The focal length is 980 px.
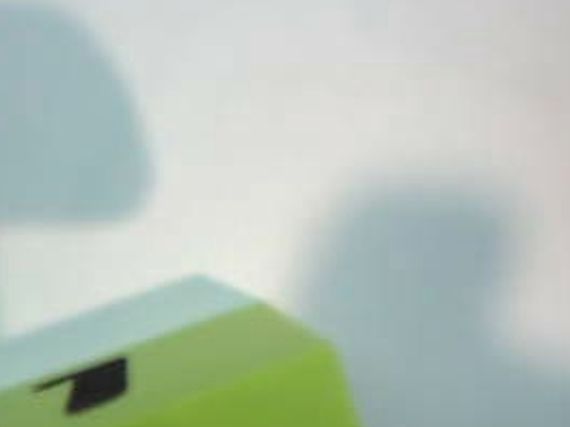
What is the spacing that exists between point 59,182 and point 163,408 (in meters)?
0.06

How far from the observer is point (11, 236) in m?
0.13

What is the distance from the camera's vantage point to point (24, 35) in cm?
13.1

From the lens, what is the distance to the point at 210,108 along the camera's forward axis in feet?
0.44

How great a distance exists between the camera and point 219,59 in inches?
5.28

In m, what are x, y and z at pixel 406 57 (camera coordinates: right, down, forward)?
(0.017, -0.021, 0.138)

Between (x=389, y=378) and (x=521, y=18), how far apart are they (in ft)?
0.18

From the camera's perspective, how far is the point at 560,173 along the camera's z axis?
141mm

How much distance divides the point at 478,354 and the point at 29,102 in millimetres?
70

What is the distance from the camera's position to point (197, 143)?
5.25 inches

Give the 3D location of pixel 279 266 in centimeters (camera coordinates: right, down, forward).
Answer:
(-0.1, 0.7, 13.5)

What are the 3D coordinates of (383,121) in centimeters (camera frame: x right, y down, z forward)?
(1.4, -1.3, 13.7)

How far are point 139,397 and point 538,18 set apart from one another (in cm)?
8.3

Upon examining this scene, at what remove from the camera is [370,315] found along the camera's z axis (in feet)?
0.45

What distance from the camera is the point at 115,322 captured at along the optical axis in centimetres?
13.2

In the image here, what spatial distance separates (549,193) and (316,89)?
3.6 cm

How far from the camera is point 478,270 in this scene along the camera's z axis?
13.9cm

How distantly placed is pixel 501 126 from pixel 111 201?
0.181ft
